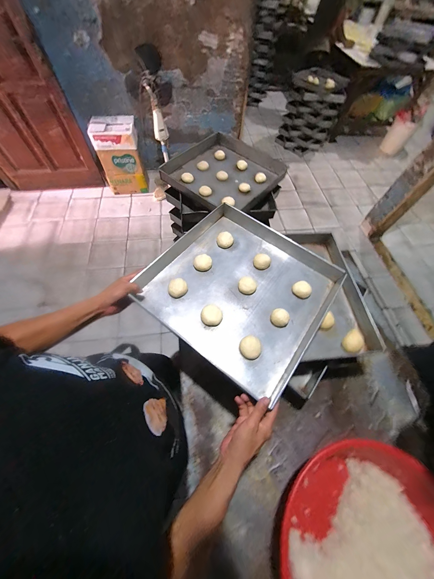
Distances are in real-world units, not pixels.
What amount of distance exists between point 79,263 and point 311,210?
90.53 inches

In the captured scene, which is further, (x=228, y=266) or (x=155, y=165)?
(x=155, y=165)

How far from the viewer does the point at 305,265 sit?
2.275 feet

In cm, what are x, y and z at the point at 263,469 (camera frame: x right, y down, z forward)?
(13.3, 51.3, 59.7)

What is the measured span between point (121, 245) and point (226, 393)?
1.732 meters

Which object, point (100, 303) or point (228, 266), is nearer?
point (100, 303)

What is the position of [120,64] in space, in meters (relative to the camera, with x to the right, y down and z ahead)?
(-0.737, -1.717, 1.593)

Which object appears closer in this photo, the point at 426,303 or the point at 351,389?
the point at 351,389

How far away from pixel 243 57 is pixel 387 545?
2.730 meters

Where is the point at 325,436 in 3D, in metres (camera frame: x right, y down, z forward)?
(0.325, 0.437, 0.623)

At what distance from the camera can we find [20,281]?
162.1 cm

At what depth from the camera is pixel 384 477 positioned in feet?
1.817

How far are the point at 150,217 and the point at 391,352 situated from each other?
6.795 ft

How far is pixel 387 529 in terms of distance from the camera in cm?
50.3

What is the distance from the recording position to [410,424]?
2.150 feet

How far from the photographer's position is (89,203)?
6.774ft

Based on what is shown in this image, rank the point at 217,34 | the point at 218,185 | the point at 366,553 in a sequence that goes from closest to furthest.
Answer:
the point at 366,553 < the point at 218,185 < the point at 217,34

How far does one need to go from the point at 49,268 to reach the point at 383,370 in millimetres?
2225

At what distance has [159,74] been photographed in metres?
1.601

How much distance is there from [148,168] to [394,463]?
2516 millimetres

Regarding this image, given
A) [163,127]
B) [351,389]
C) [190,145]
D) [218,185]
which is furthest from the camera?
[190,145]

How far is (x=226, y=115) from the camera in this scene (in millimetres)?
1952

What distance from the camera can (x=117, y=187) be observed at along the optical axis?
81.97 inches
